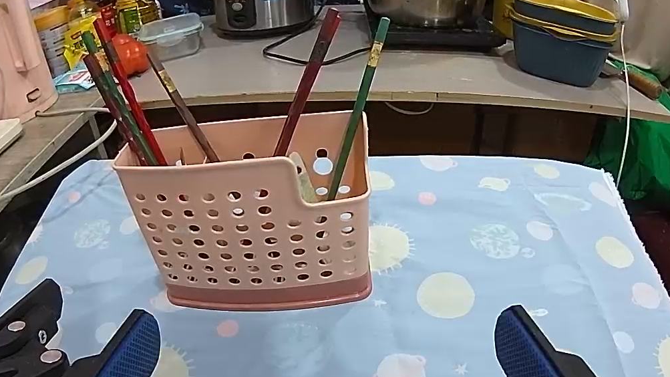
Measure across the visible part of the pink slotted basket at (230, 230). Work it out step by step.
Physical size ≈ 16.1 cm
Opposite edges: (239, 119), (245, 310)
Size in the image = √((245 - 239)² + (310 - 119)²) = 191 px
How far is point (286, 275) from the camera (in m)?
0.325
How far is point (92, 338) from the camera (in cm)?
31.9
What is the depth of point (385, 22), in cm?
28.6
